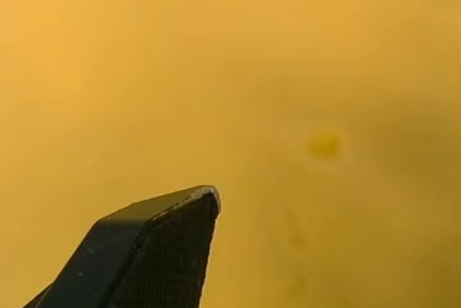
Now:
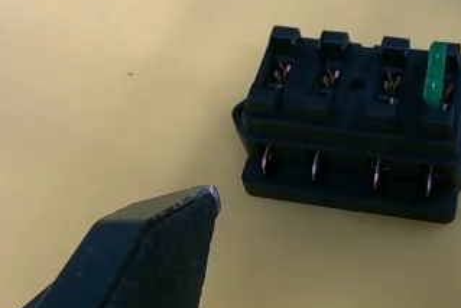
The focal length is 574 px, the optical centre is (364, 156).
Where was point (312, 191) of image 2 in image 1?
out of view
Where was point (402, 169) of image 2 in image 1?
out of view
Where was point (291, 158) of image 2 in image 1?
out of view
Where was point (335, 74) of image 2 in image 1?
out of view
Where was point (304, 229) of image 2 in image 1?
out of view
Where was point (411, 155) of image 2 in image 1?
out of view
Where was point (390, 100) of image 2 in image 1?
out of view
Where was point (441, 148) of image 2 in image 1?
out of view
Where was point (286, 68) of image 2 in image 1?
out of view
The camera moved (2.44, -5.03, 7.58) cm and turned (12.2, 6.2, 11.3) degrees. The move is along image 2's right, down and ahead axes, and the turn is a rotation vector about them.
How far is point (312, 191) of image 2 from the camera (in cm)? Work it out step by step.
In image 1: out of view, so can't triangulate
Depth ≈ 16.8 cm
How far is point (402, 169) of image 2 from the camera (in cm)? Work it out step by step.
In image 1: out of view, so can't triangulate
Depth ≈ 16.5 cm
